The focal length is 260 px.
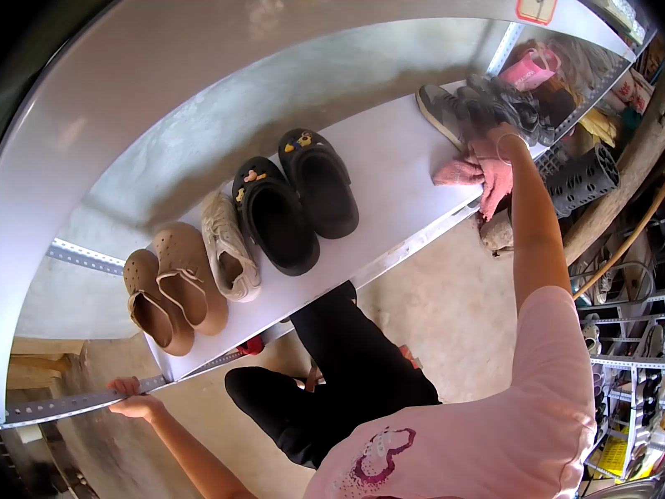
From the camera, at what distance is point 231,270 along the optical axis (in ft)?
1.46

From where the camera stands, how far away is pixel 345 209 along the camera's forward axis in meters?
0.43

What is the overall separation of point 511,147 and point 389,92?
1.447 ft

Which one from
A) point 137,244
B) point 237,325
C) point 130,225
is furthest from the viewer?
point 137,244

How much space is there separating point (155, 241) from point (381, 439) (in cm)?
50.1

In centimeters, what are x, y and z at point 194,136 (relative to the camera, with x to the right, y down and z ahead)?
(-29.7, -24.6, 45.4)

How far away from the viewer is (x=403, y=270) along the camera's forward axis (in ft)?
3.81

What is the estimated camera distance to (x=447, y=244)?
3.849 ft

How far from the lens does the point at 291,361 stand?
1133 mm

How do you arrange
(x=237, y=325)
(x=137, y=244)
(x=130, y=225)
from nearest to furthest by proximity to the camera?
1. (x=237, y=325)
2. (x=130, y=225)
3. (x=137, y=244)

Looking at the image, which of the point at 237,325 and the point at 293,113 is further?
the point at 293,113

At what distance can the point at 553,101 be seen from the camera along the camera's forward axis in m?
0.64

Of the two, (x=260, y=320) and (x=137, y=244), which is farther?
(x=137, y=244)

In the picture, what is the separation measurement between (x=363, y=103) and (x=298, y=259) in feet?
1.64

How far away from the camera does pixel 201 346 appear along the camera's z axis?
16.86 inches

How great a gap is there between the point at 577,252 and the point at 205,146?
1323 millimetres

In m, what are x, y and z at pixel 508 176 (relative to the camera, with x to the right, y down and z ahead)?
(0.345, -0.152, 0.408)

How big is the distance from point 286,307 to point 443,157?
44.3 centimetres

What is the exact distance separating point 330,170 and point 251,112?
10.46 inches

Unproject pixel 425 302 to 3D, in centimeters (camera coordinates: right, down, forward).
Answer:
(42.5, 23.9, 110.2)

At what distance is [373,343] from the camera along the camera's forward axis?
0.52m

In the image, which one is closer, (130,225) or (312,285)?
(312,285)

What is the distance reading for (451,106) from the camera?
0.44m
